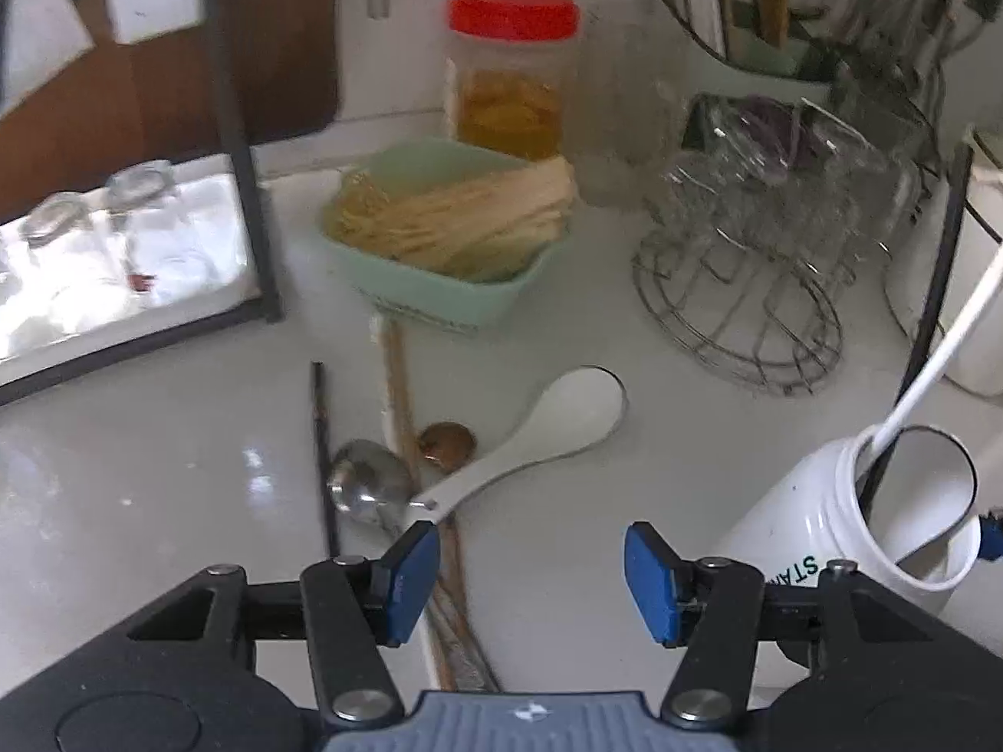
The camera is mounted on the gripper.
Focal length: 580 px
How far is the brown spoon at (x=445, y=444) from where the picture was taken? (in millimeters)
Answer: 301 millimeters.
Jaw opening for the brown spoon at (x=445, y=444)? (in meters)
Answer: 0.028 meters.
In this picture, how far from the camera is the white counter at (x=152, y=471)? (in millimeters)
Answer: 263 millimeters.
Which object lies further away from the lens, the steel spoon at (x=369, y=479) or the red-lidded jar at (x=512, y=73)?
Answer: The red-lidded jar.
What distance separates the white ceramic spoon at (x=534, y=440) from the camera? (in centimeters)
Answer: 30.9 centimeters.
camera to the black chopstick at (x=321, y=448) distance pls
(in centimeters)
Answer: 28.8 centimeters.
